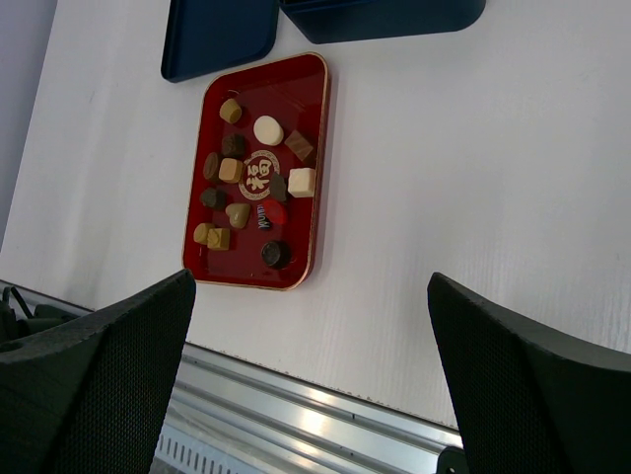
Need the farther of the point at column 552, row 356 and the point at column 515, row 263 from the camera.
The more distant is the point at column 515, row 263.
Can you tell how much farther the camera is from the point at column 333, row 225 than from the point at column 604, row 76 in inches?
3.5 in, approximately.
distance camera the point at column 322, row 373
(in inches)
The point at column 322, row 373 sits about 13.6 in away.
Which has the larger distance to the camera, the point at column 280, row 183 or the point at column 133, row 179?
That's the point at column 133, row 179.
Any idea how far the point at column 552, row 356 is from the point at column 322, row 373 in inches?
11.5 in or so.
